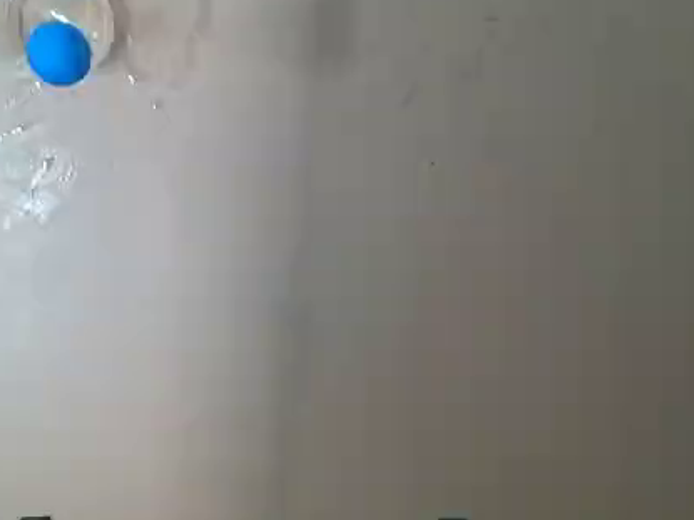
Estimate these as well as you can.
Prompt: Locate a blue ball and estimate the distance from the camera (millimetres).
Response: (x=59, y=54), 343 mm

